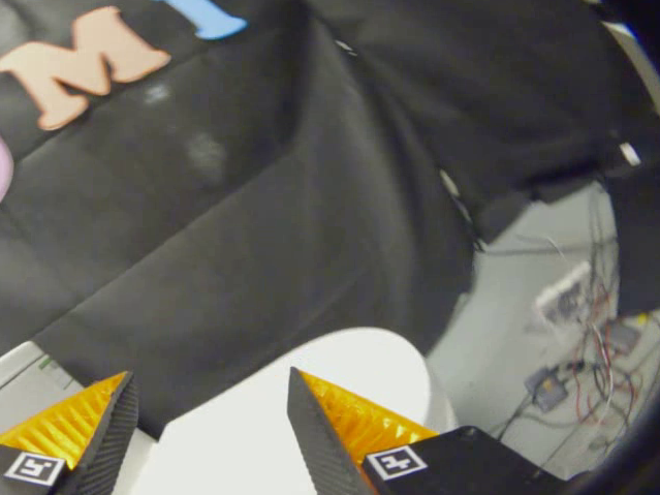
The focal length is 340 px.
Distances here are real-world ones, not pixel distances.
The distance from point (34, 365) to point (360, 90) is 109.2 cm.
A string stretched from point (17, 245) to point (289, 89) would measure 81.6 cm.
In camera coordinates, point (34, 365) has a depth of 36.0 cm.
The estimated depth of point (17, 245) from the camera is 48.6 cm.
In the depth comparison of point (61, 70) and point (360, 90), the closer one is point (61, 70).
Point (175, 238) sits 66.8 cm from the camera.
